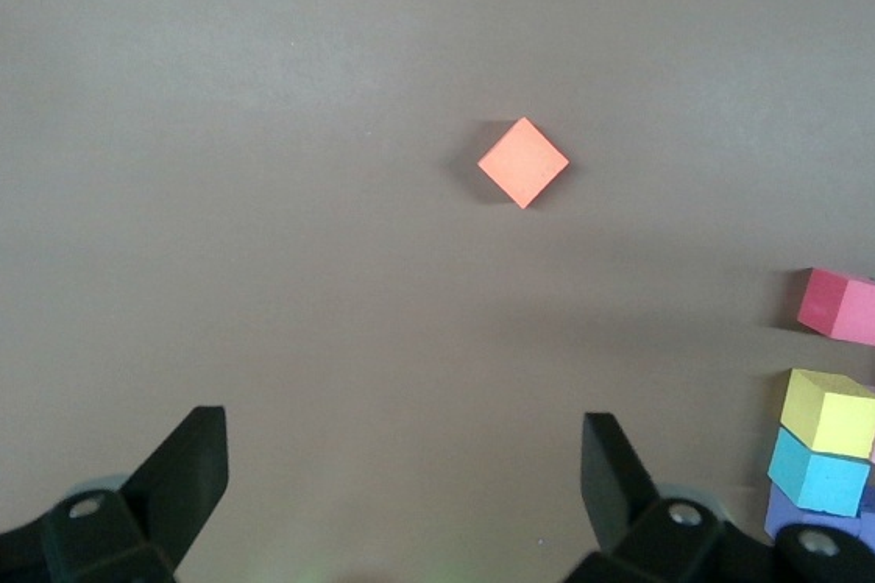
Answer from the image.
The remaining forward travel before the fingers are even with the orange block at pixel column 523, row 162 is 41.0 cm.
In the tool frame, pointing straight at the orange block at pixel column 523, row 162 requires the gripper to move up.
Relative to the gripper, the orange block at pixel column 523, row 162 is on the right.
